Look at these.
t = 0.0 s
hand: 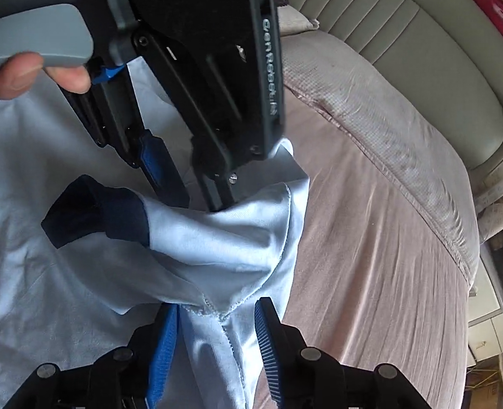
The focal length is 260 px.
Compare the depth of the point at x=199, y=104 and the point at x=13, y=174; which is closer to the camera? the point at x=199, y=104
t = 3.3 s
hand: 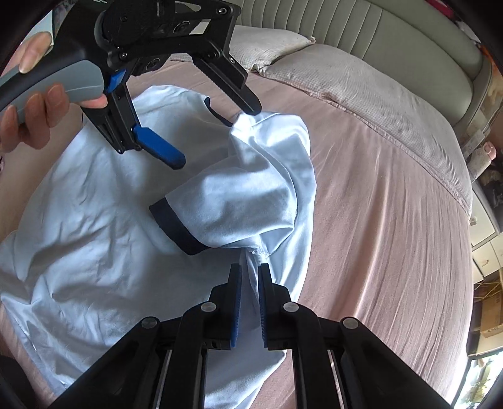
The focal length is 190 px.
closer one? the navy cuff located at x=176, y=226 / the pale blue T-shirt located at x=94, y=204 the navy cuff
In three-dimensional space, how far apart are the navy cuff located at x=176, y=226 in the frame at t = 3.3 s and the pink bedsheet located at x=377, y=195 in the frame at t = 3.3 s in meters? 0.249 metres
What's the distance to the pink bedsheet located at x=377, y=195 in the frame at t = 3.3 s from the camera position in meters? 0.226 metres
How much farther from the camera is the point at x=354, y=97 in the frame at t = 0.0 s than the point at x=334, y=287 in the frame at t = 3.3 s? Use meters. 0.271 metres
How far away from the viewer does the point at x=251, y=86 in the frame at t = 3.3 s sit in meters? 0.331 metres
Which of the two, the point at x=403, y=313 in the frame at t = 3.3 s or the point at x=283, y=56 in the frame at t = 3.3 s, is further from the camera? the point at x=283, y=56 in the frame at t = 3.3 s
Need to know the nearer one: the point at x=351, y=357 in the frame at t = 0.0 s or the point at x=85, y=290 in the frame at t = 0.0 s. the point at x=85, y=290 in the frame at t = 0.0 s
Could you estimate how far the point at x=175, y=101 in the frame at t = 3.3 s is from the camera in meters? 0.226 metres
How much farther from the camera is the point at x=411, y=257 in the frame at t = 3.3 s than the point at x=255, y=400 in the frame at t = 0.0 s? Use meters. 0.052 metres
